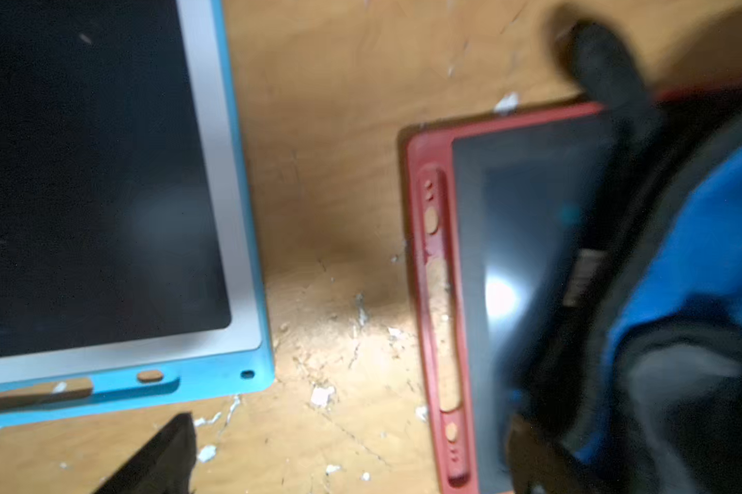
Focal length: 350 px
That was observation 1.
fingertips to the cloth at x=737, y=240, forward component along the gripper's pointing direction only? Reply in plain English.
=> 46 mm along the approach axis.
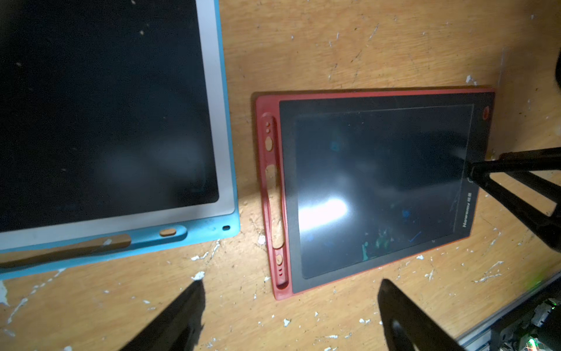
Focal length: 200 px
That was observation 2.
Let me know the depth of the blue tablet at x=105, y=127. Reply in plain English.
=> Its depth is about 101 mm.
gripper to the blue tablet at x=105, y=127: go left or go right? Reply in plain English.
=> Pretty sure it's left.
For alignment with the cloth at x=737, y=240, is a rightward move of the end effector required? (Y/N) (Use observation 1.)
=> Y.
